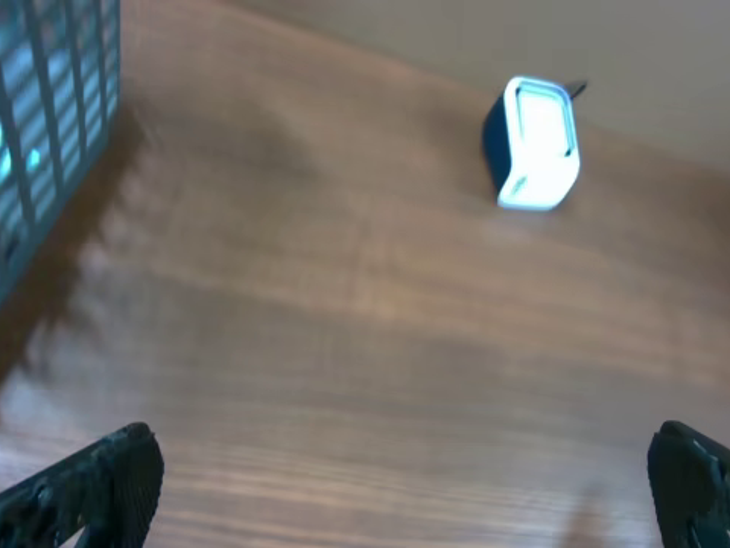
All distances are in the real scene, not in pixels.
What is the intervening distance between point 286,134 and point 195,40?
0.157 meters

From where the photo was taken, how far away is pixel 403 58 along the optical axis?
2.108ft

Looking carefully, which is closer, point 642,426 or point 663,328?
point 642,426

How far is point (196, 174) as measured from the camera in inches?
18.06

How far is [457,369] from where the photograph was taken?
42.4cm

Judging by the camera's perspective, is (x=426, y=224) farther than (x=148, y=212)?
Yes

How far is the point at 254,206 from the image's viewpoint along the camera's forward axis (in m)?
0.457

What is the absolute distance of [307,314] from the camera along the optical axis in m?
0.414

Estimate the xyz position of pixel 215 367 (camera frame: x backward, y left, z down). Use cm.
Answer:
(-37.1, 10.9, 6.8)

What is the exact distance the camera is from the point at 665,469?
0.085 meters

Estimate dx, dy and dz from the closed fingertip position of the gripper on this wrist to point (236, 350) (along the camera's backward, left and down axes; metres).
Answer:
(-0.286, 0.103, 0.024)

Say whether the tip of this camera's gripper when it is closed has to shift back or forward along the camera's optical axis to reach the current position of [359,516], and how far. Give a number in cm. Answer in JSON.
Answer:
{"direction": "forward", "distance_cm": 24.9}

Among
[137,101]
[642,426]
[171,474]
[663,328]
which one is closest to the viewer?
[171,474]

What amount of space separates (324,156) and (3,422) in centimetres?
34.0

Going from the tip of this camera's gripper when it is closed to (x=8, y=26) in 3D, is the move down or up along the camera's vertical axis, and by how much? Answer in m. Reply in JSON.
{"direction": "up", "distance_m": 0.148}

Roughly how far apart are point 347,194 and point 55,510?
0.439 metres

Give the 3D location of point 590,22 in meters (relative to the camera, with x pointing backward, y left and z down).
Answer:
(-0.572, -0.273, -0.305)

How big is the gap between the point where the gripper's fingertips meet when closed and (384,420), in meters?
0.300

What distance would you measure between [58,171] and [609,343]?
0.501 metres

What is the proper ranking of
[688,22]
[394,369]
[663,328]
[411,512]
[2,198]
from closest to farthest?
[2,198] → [411,512] → [394,369] → [663,328] → [688,22]

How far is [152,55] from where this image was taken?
52.3 cm

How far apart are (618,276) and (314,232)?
35.1cm

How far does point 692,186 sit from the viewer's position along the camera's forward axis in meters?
0.696

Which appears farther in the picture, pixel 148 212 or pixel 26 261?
pixel 148 212

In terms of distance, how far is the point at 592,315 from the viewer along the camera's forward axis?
1.645 ft

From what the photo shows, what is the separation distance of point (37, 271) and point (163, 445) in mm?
158

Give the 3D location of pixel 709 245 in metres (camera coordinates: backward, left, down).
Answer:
(-0.630, -0.469, -0.038)
